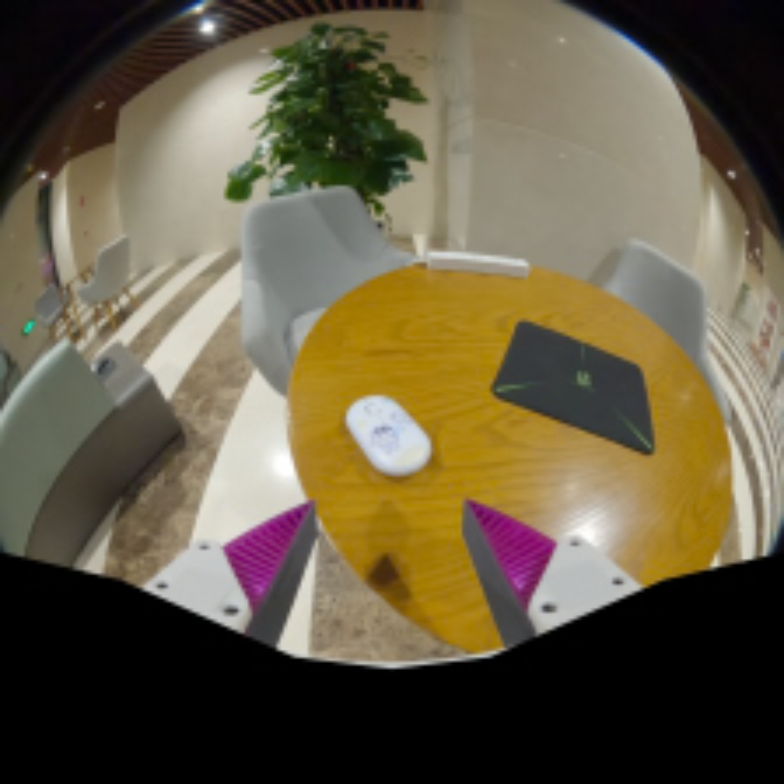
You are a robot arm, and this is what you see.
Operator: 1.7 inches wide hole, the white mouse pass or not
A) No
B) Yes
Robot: A)
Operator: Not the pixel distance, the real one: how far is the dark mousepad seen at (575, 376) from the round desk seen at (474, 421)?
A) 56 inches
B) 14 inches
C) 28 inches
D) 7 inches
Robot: D)
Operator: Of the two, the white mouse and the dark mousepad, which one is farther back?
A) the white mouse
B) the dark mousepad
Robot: B)
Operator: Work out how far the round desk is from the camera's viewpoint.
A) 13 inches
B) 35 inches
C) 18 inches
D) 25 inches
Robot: A)
